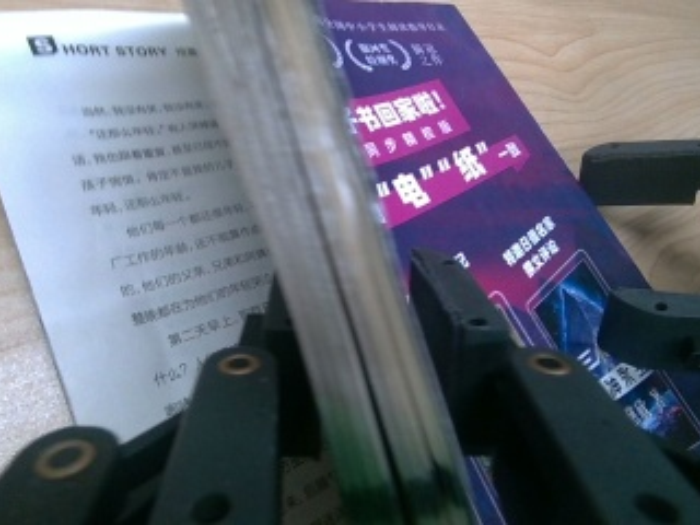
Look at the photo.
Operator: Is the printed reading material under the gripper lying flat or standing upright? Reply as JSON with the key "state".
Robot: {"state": "lying flat"}
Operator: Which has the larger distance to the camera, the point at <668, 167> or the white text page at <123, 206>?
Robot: the point at <668, 167>
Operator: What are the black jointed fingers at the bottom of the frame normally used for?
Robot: They are used for gripping and holding objects.
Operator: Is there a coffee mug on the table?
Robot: No, there's no coffee mug in view.
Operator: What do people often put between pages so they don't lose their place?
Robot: A bookmark
